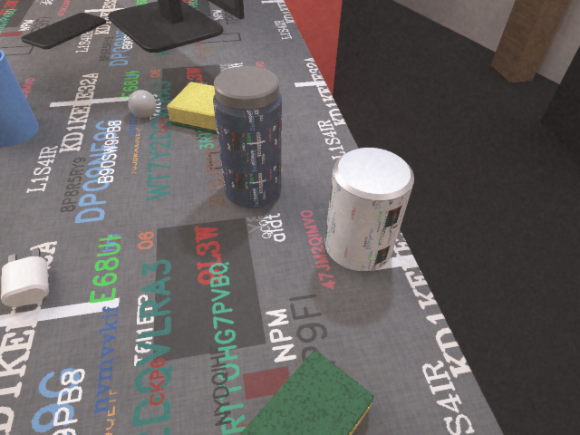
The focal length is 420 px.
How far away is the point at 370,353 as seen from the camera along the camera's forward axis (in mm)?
378

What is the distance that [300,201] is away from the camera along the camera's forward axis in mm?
513

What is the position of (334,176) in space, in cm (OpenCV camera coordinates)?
(4.1, -3.8, 38.4)

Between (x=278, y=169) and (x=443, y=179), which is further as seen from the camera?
(x=443, y=179)

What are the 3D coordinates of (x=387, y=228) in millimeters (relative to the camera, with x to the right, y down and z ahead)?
(91, 11, 393)

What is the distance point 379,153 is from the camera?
40.2 centimetres

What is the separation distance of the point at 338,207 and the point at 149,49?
1.895 feet

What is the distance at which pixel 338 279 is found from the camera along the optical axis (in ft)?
1.422

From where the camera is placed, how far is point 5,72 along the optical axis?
0.534 m

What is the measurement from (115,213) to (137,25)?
52.7cm

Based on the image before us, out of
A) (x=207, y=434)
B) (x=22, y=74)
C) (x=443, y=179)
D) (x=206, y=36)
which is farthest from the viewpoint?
(x=443, y=179)

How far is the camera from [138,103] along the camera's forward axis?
1.981 ft

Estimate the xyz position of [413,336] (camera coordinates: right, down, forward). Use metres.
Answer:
(0.115, 0.111, 0.390)

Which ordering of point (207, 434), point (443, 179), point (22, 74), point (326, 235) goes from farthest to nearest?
point (443, 179)
point (22, 74)
point (326, 235)
point (207, 434)

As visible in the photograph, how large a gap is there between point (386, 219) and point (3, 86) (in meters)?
0.506

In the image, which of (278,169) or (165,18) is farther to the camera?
(165,18)

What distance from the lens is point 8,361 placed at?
367 mm

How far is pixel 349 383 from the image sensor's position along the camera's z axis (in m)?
0.332

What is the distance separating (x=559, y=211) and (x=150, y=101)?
1.830 meters

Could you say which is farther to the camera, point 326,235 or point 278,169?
point 278,169

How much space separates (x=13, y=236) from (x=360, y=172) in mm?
385

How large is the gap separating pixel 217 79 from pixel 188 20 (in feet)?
1.782

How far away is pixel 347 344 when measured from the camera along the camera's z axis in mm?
383
